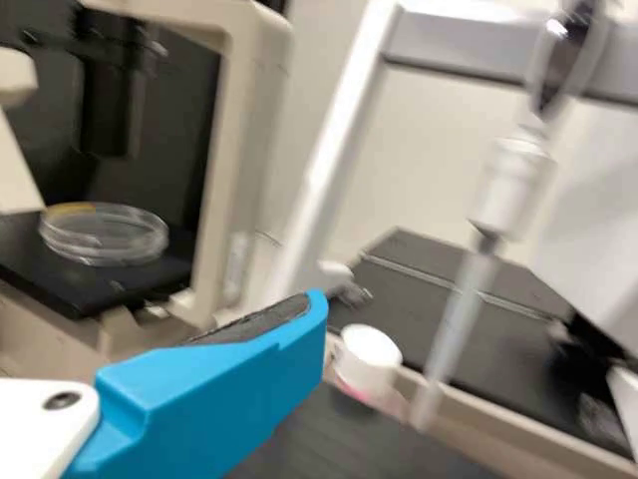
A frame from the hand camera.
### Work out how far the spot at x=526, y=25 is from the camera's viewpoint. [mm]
294 millimeters

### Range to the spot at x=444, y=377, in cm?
36.2 centimeters

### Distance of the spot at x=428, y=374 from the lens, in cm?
34.0 centimeters

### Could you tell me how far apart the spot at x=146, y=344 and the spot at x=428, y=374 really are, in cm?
24.5 centimeters

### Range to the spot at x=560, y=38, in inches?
10.5 inches

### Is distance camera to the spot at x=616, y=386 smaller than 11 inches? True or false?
false

